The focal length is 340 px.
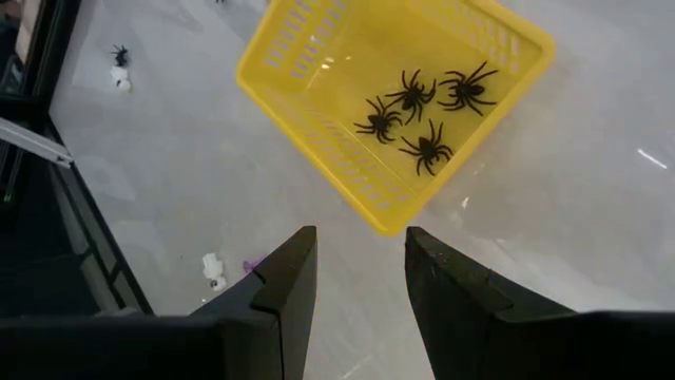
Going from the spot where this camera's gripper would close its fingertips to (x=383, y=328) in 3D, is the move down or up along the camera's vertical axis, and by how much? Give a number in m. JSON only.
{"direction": "down", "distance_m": 0.078}

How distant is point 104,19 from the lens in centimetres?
43.6

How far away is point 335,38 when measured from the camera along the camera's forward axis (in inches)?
9.62

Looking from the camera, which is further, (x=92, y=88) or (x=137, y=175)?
(x=92, y=88)

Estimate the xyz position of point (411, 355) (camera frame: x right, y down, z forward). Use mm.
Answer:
(51, 111, 228)

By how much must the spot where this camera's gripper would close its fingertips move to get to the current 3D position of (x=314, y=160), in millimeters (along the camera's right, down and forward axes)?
(-22, -34, 86)

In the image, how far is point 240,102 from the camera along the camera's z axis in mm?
306

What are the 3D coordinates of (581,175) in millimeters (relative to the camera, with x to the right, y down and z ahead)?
(127, -7, 176)

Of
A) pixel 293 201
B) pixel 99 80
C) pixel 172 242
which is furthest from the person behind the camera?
pixel 99 80

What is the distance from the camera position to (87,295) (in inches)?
19.32

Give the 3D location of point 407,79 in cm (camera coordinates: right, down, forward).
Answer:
(4.6, -7.0, 21.9)

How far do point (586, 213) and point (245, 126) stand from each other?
0.836 feet

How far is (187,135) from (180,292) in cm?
16.7

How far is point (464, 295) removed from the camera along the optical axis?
0.069m

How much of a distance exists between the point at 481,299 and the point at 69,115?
62.5 centimetres

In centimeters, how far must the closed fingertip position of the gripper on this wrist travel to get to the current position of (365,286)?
14.5

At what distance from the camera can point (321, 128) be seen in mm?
231

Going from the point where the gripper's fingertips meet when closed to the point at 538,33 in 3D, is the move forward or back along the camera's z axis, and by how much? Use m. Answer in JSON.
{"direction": "forward", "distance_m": 0.026}

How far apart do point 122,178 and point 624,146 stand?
479 mm

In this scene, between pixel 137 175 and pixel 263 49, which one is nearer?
pixel 263 49

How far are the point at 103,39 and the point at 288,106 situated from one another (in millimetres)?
364

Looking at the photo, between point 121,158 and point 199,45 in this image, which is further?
point 121,158

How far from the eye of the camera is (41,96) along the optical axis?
0.529 metres

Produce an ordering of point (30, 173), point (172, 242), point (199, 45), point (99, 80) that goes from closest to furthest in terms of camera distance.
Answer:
point (199, 45)
point (172, 242)
point (99, 80)
point (30, 173)

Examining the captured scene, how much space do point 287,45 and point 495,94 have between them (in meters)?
0.136

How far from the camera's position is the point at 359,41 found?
236 mm

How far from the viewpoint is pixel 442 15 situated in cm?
19.6
